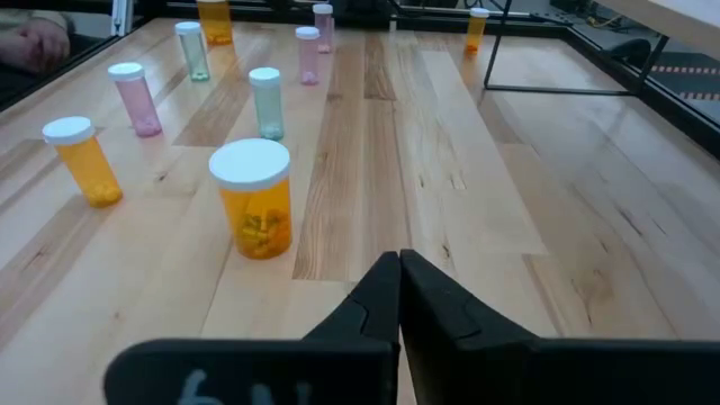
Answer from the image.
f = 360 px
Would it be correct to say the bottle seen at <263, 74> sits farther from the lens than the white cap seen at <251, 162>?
yes
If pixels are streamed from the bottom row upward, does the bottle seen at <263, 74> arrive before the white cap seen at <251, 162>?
no
